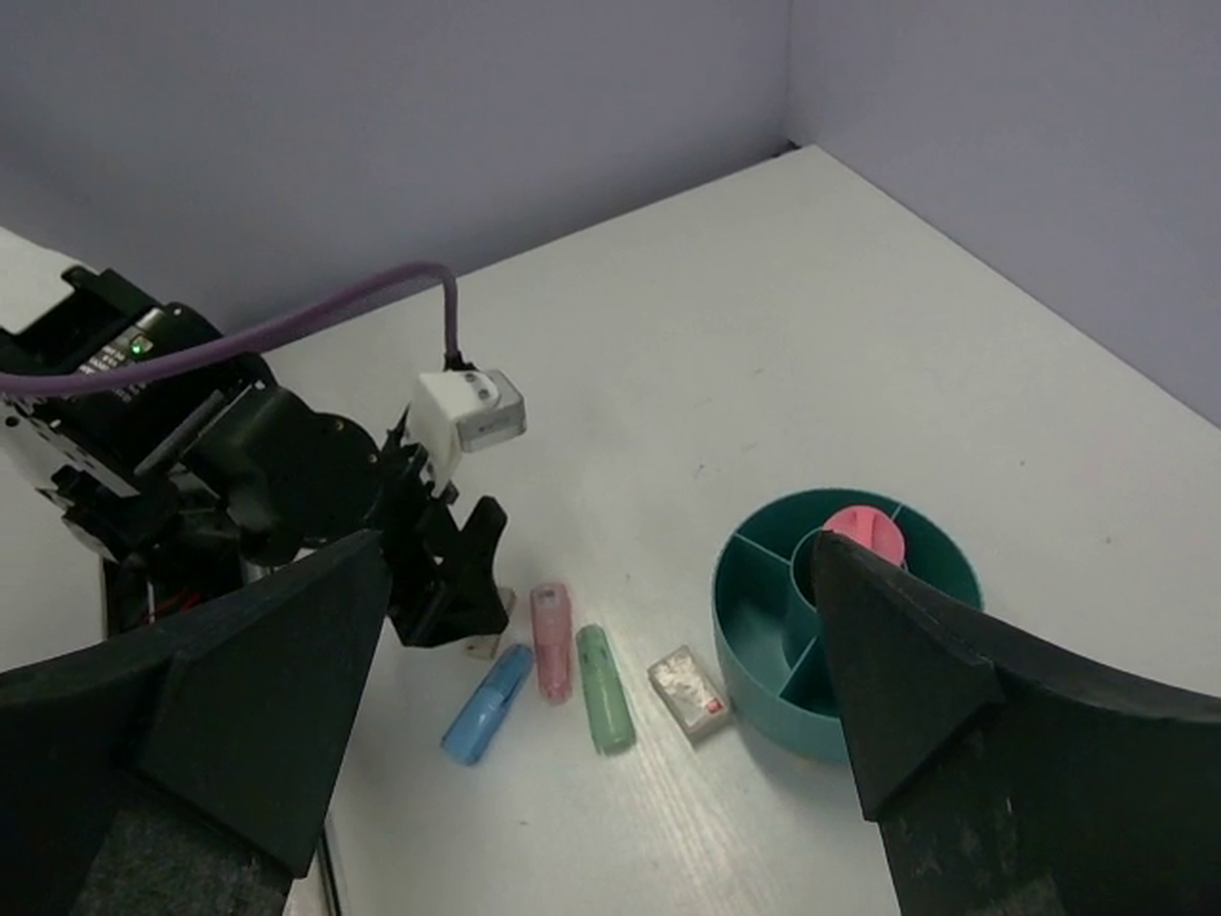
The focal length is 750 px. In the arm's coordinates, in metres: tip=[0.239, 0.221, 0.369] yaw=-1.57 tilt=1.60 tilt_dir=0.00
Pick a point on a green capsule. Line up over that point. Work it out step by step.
Green capsule: pixel (613, 729)
Where the gripper would land: (686, 906)
Offset right in the image ≈ -0.041 m
Offset up in the image ≈ 0.095 m
Image right, in the arm's axes = (cos(yaw), sin(yaw)) = (cos(-1.57), sin(-1.57)) = (0.001, -1.000)
Image up, in the arm's axes = (-sin(yaw), cos(yaw)) = (1.000, 0.001)
Move = offset right × image right + offset up × image up = -0.041 × (0.001, -1.000) + 0.095 × (1.000, 0.001) = (0.095, 0.041) m
New position = tip + move = (0.239, 0.221) + (0.095, 0.041) = (0.334, 0.262) m
Distance to move = √(0.095² + 0.041²) = 0.103 m
Lined up to begin with (within 0.02 m)? 0.103 ≥ 0.02, so no
